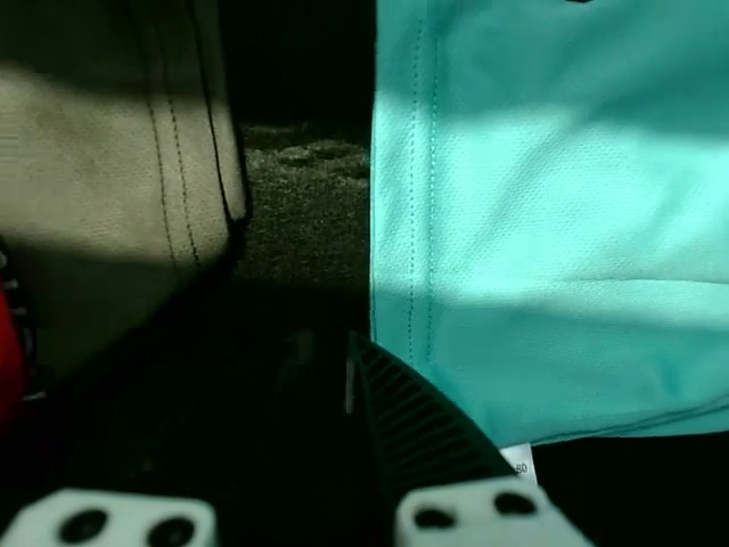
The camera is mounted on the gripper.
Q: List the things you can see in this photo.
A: There are two pieces of stitched fabric, a small white tag, a red object at the left edge, a dark surface and parts of a gripper.
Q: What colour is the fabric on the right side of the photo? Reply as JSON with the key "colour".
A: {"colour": "turquoise"}
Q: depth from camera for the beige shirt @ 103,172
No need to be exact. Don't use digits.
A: six inches
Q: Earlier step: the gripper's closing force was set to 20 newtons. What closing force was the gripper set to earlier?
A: 20 newtons
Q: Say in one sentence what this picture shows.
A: A gripper is held above a dark surface where a beige fabric item and a turquoise one lie side by side, lit by a band of light.
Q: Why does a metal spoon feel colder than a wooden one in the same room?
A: Metal conducts heat away from your hand faster than wood does.
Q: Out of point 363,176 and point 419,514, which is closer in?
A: point 419,514
